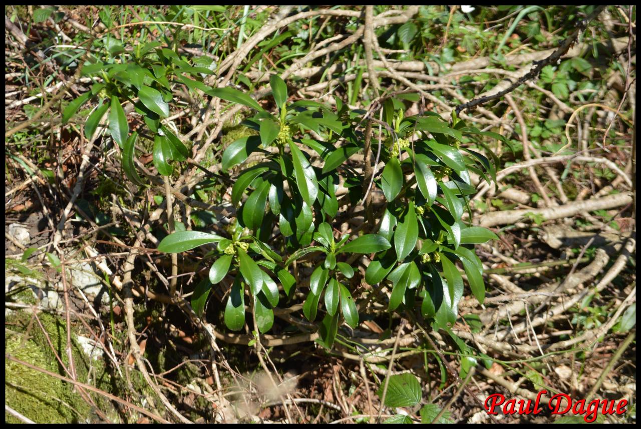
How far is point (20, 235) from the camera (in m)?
2.772
